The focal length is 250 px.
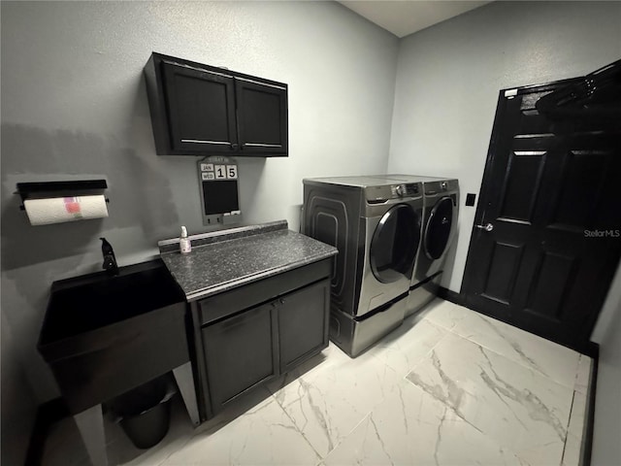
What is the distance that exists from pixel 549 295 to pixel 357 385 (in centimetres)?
182

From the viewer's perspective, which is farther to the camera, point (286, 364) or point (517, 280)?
point (517, 280)

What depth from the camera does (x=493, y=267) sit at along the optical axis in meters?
2.35

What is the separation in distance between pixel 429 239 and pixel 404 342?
0.92 m

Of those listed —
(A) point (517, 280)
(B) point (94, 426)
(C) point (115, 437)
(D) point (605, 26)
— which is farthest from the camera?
(A) point (517, 280)

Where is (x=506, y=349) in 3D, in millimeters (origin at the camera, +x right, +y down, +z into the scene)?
(1617, 967, 2027)

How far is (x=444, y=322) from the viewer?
7.77 ft

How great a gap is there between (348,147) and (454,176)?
3.59 feet

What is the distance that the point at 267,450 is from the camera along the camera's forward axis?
1.31 metres

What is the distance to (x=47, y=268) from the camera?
1.27m

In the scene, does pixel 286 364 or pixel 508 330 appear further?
pixel 508 330

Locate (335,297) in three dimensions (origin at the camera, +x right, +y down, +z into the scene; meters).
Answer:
(0.20, 0.51, 1.93)

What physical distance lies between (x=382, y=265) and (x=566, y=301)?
1526 millimetres

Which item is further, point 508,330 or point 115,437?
point 508,330

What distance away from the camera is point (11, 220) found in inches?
45.2

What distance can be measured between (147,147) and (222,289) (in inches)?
38.1

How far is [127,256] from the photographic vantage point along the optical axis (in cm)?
147

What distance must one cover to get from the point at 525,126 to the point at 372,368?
89.7 inches

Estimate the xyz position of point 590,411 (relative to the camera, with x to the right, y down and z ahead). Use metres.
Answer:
(1.72, 1.09, 1.51)

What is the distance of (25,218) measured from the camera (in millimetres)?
1178

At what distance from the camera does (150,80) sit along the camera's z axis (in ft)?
4.17

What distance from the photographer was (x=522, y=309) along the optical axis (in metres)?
2.23

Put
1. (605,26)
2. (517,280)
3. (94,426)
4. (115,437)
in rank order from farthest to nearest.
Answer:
(517,280), (605,26), (115,437), (94,426)
